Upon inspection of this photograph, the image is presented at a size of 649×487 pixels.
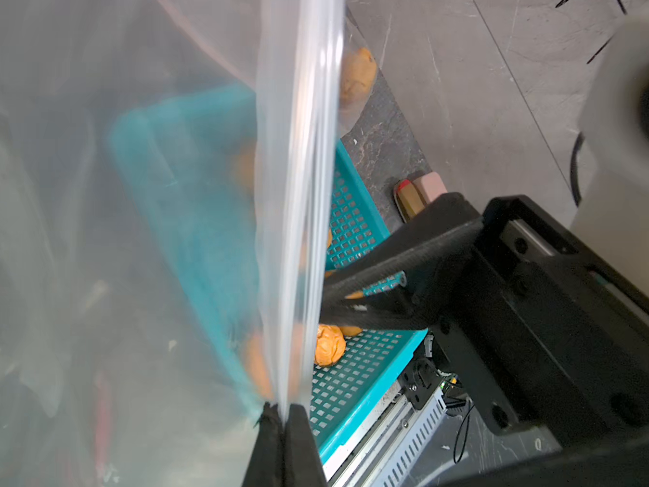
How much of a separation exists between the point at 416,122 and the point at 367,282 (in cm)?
73.4

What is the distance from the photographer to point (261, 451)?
0.074 metres

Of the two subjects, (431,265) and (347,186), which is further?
(347,186)

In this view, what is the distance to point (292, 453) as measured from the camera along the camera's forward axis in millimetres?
74

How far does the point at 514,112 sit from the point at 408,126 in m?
0.190

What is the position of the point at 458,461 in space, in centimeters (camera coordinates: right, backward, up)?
(21.0, -54.7, -32.7)

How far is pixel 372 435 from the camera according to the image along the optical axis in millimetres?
465

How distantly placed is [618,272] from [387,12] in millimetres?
794

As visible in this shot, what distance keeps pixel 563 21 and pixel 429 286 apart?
2.108 feet

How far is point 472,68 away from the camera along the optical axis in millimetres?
677

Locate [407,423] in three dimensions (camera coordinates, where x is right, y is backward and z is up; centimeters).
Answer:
(12.0, -50.3, -25.3)

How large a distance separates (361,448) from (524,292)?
1.357 ft

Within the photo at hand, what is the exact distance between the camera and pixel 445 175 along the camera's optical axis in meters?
0.793

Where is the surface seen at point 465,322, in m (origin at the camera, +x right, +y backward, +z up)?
(0.061, -0.153, -0.033)

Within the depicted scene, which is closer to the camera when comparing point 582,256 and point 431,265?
point 582,256

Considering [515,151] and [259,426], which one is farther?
[515,151]

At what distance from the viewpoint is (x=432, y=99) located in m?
0.748

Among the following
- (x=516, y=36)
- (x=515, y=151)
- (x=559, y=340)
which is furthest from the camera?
(x=515, y=151)

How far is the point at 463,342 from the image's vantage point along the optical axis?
0.493ft

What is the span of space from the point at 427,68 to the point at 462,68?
7.4 cm

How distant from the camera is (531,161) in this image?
0.675 metres

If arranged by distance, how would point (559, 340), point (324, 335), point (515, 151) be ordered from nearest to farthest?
point (559, 340) < point (324, 335) < point (515, 151)

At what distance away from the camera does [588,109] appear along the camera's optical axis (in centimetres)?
9.1
